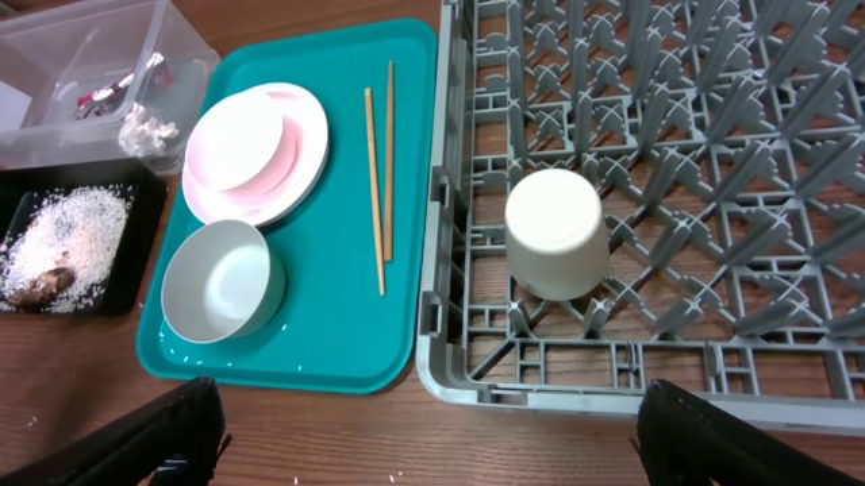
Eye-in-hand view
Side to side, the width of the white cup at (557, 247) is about 59 millimeters.
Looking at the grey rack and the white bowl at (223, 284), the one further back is the white bowl.
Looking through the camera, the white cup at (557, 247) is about 251 millimeters away.
